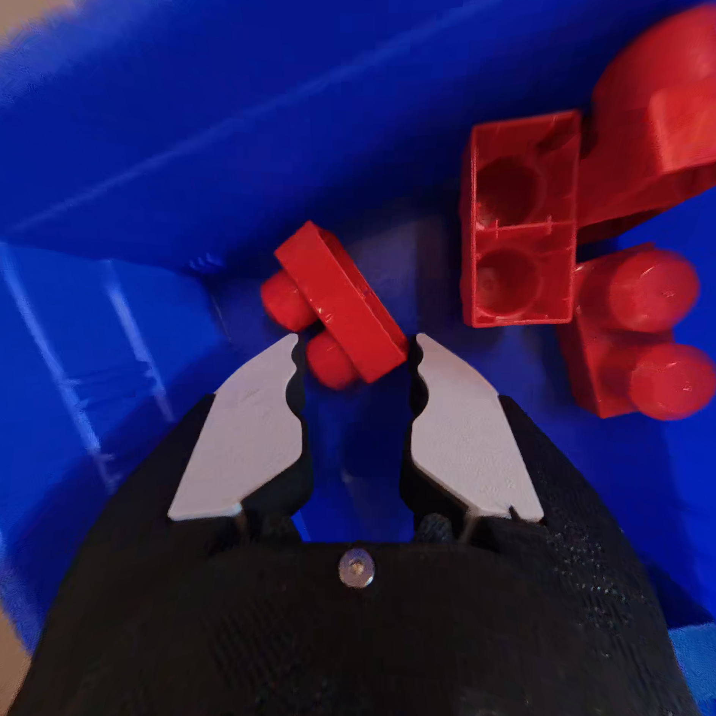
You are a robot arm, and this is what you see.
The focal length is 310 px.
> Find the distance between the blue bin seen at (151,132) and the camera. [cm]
6.6cm
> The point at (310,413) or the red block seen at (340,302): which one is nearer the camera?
the red block seen at (340,302)
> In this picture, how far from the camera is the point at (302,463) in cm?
7.2cm
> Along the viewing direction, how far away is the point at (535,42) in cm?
7.4cm
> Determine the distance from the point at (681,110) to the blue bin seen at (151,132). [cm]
11.7cm
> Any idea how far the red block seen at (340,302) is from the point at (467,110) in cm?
7.1cm
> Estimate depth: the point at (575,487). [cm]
6.7cm
